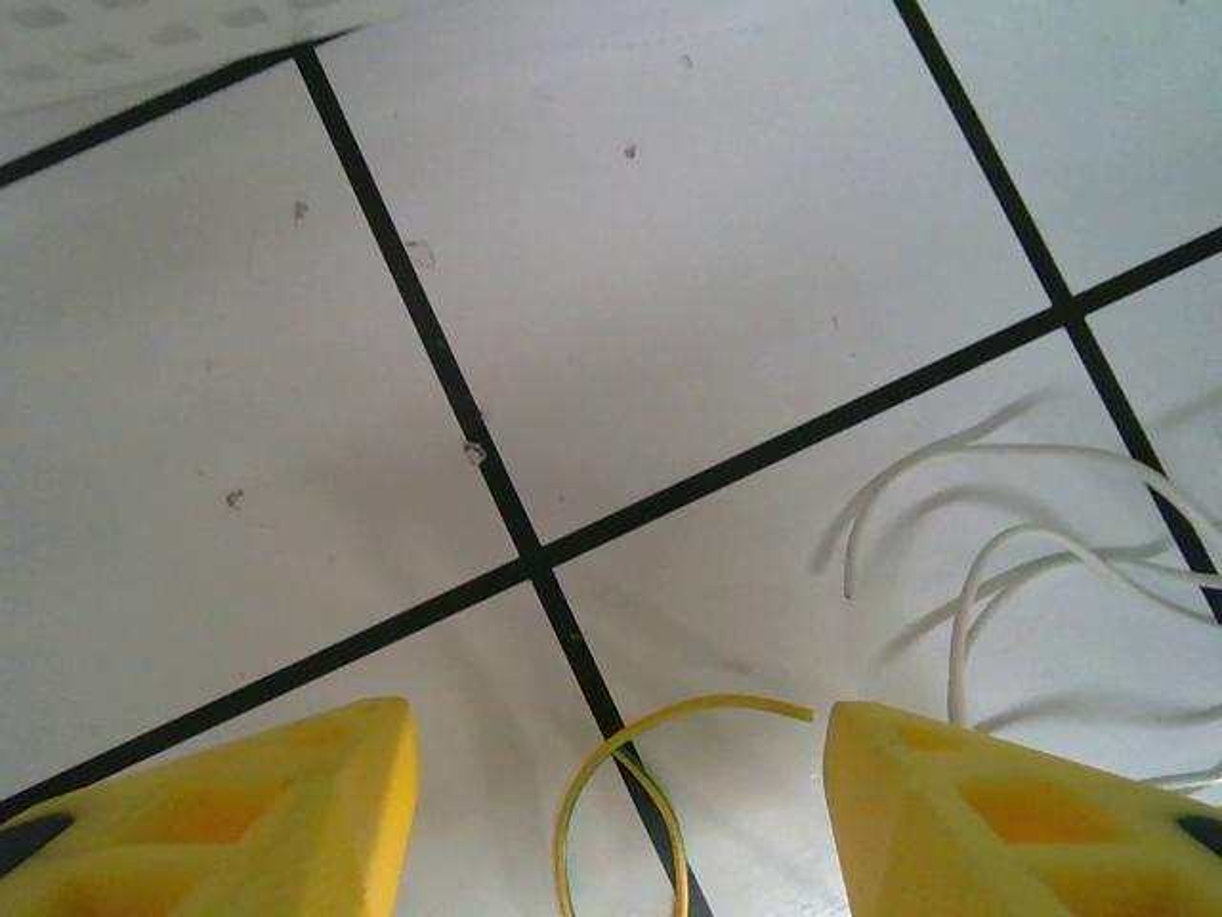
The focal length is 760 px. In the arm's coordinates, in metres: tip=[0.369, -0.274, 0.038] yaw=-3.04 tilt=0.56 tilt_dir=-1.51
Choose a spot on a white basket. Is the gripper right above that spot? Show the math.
White basket: at (65, 48)
Going straight down, the gripper lands at: (613, 690)
Gap right in the image ~ -0.079 m
Gap up in the image ~ 0.094 m
Image right, in the arm's axes = (cos(yaw), sin(yaw)) = (cos(-3.04), sin(-3.04)) = (-0.995, -0.101)
Image up, in the arm's axes = (-sin(yaw), cos(yaw)) = (0.101, -0.995)
Move = gap right * image right + gap up * image up = -0.079 * (-0.995, -0.101) + 0.094 * (0.101, -0.995) = (0.088, -0.086) m
New position = tip + move = (0.369, -0.274) + (0.088, -0.086) = (0.457, -0.360) m
Length of the move = sqrt(0.088**2 + (-0.086)**2) = 0.123 m
Lined up (within 0.02 m)? 0.123 >= 0.02, so no
